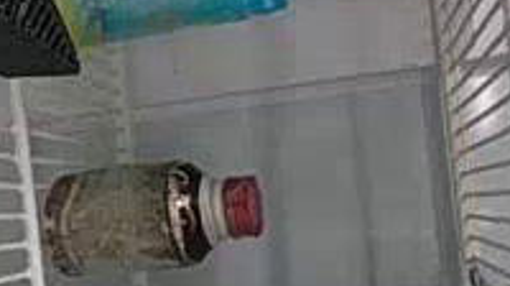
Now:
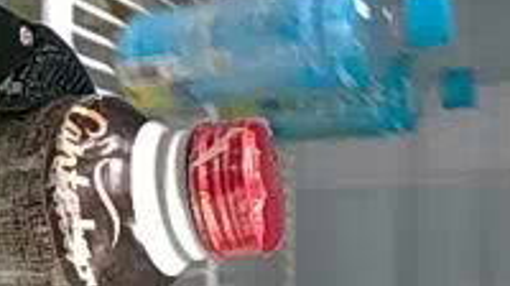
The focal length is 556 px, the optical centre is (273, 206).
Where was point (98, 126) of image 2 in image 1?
moved
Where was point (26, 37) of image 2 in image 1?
moved
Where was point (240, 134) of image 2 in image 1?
moved
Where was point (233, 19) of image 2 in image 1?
out of view
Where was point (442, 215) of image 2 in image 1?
[310, 135]
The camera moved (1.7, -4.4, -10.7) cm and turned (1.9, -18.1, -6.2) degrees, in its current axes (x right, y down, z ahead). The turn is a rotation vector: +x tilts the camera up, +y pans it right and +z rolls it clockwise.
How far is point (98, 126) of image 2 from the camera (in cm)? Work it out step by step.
Match in image 1: it moved, so can't triangulate
Estimated depth ~ 14.4 cm
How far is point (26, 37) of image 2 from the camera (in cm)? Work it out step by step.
Match in image 1: it moved, so can't triangulate
Estimated depth ~ 14.9 cm
